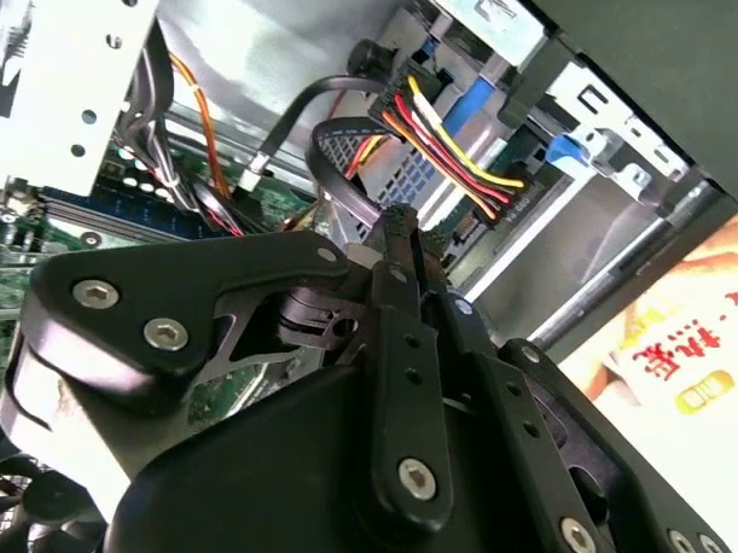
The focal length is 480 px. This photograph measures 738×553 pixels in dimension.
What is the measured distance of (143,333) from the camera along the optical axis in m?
0.069

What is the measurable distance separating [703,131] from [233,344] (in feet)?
0.552

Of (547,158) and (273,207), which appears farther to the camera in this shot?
(273,207)

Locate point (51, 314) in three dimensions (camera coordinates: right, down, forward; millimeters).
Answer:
(-43, 5, 64)

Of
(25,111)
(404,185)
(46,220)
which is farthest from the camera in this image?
(46,220)

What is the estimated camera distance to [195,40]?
0.835 ft

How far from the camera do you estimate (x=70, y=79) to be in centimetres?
10.9

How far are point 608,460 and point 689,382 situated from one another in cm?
66.6

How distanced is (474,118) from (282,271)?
12.5 cm

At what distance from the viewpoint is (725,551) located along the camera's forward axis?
8.1 cm

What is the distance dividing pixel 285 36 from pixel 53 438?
25.1 cm

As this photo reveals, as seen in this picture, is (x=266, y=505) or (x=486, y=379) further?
(x=486, y=379)

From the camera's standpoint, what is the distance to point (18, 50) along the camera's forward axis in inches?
4.10

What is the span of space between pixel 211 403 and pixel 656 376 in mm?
598

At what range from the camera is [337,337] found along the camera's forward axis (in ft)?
0.378

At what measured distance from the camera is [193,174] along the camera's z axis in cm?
23.4

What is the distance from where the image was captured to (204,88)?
273mm

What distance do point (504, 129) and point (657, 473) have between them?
0.123 meters

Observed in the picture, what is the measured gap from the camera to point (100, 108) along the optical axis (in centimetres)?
11.5

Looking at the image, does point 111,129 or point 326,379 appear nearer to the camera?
point 326,379

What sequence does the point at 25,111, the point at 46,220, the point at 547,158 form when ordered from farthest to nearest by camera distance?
the point at 46,220 > the point at 547,158 > the point at 25,111

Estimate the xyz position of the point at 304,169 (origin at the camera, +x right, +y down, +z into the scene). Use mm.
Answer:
(-43, -71, 321)

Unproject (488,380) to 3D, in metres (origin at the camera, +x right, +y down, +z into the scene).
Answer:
(0.023, 0.020, 0.093)
